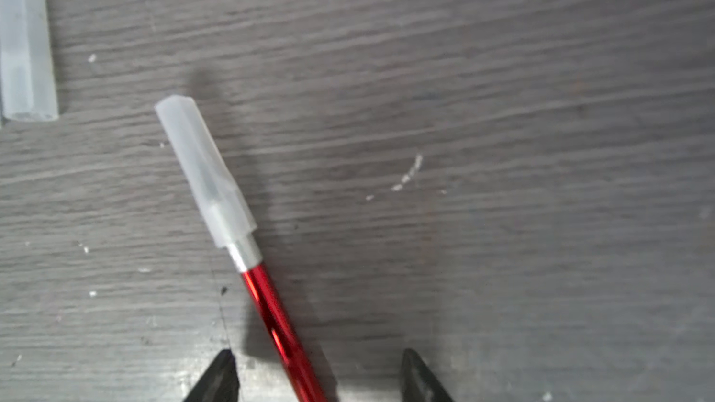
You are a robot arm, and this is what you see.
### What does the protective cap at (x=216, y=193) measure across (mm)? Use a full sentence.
The physical width of the protective cap at (x=216, y=193) comes out to 11 mm.

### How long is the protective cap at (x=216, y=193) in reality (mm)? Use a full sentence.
From one end to the other, the protective cap at (x=216, y=193) is roughly 44 mm.

